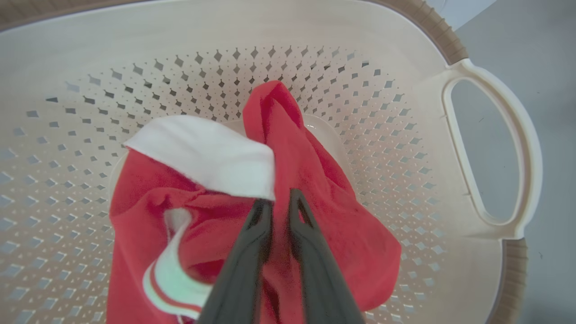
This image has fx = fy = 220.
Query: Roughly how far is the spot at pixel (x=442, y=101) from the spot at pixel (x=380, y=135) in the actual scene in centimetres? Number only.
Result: 6
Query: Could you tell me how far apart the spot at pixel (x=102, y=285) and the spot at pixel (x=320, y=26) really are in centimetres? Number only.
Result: 26
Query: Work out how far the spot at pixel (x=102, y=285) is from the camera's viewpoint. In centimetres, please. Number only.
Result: 17
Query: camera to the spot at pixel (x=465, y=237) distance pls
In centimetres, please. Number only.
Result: 15
